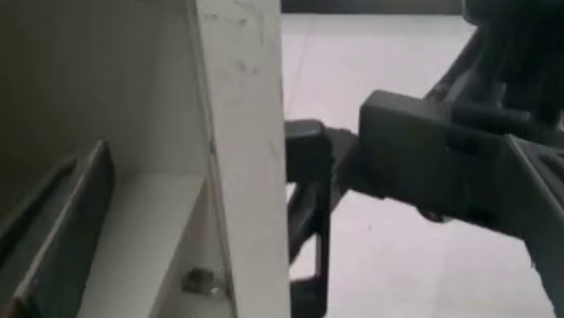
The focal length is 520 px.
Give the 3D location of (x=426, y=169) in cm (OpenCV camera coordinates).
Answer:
(6.0, 0.4, 21.8)

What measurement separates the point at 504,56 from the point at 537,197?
11.6 centimetres

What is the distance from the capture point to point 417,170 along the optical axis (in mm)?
220

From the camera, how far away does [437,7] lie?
174.2 centimetres

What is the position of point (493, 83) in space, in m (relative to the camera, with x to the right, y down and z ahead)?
(0.084, -0.030, 0.210)

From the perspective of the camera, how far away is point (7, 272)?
8.2cm

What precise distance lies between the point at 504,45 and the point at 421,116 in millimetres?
43

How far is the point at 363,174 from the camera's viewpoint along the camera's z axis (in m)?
0.232

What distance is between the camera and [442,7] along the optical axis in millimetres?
1747

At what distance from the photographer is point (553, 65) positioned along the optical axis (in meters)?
0.207

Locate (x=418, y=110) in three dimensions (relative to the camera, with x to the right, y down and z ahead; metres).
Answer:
(0.055, -0.020, 0.213)

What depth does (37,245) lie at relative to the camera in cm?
8.8

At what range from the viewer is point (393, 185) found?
0.229 metres

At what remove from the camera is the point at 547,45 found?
20.3 centimetres

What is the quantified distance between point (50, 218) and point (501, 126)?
0.165 m
